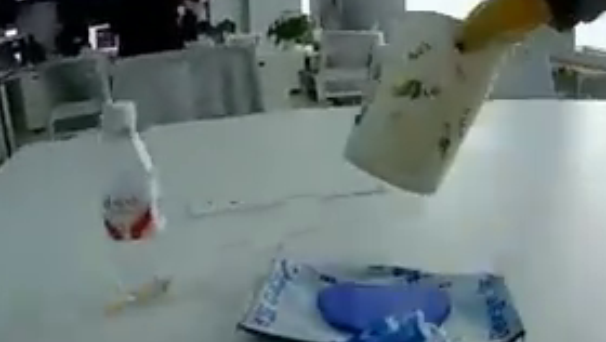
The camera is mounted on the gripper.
In reality, the paper cup is 0.048 m wide.
Going straight from the paper cup @ (414, 122) to the small plastic bottle @ (135, 219) covers 0.253 m.
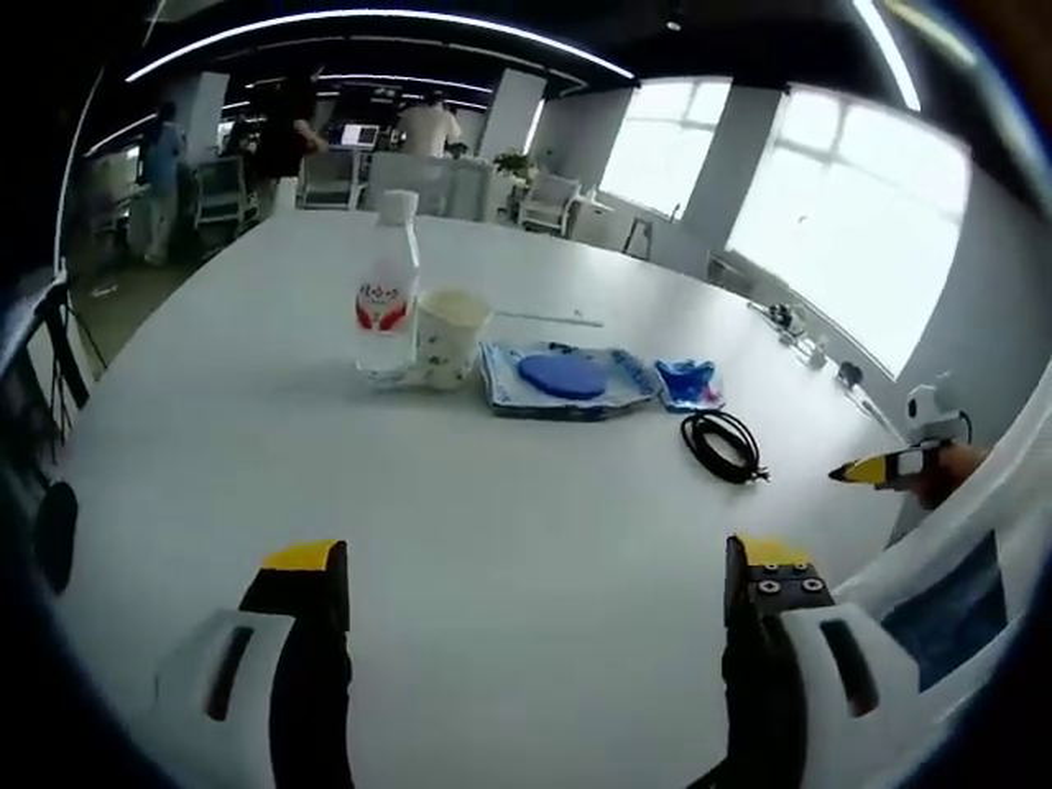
Going straight from the paper cup @ (439, 344) to the blue disc @ (567, 377) covers 0.156 m.
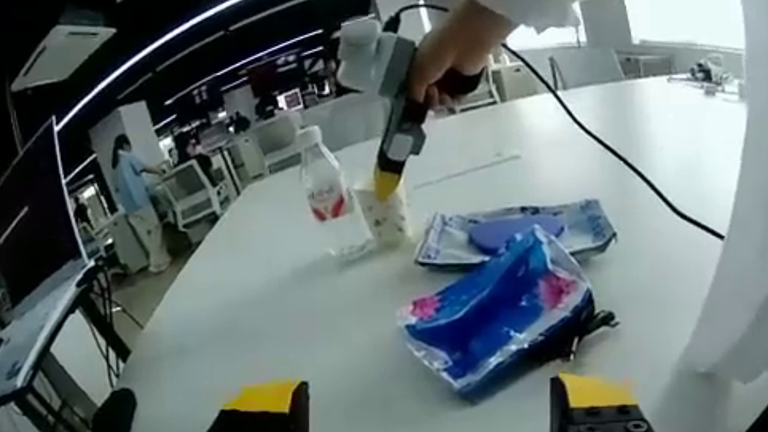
Going straight from the small plastic bottle @ (332, 201) to the paper cup @ (389, 222) covers 0.076 m.
